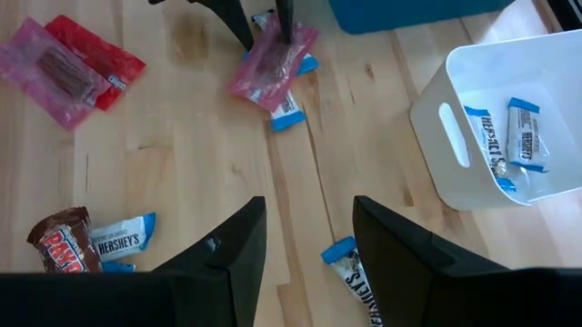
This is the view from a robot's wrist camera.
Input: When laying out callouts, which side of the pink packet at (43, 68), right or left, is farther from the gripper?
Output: left
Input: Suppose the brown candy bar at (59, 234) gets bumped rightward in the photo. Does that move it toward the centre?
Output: yes
